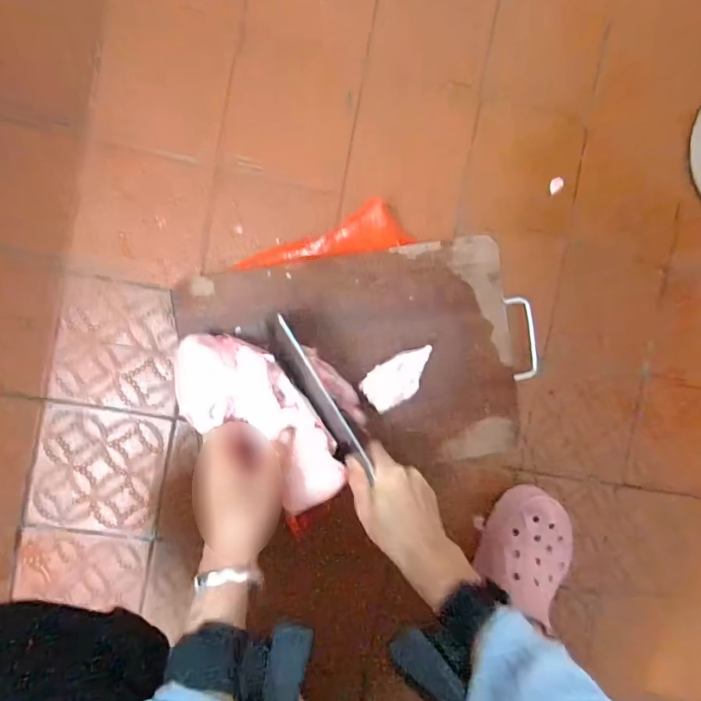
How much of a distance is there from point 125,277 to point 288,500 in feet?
1.003

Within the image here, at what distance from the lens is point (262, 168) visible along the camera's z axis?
0.502 meters

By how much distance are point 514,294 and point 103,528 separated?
1.839ft

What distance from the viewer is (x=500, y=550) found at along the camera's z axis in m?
0.513

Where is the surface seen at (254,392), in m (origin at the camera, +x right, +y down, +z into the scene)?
(-0.094, 0.041, 0.425)

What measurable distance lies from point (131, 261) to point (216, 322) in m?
0.120

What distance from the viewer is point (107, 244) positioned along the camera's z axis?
0.484m

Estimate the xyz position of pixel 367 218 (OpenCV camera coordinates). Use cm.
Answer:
(1.8, -14.2, 46.8)

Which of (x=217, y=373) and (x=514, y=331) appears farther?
(x=514, y=331)

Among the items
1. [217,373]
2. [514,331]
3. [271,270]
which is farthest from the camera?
[514,331]

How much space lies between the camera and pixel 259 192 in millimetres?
504

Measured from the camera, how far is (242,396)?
0.432 m

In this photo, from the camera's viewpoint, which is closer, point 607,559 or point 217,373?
point 217,373

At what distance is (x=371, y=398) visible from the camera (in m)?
0.485

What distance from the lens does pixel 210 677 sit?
274 millimetres

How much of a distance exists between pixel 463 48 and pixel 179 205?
396mm

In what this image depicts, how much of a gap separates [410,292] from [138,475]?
37.8 centimetres

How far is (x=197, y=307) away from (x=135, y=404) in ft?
0.451

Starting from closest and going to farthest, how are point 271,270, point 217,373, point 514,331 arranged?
1. point 217,373
2. point 271,270
3. point 514,331

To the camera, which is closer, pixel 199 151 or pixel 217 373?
pixel 217 373

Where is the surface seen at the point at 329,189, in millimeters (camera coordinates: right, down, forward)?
(-25, -188, 510)

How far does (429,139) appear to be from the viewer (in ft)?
1.743

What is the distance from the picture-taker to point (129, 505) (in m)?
0.503
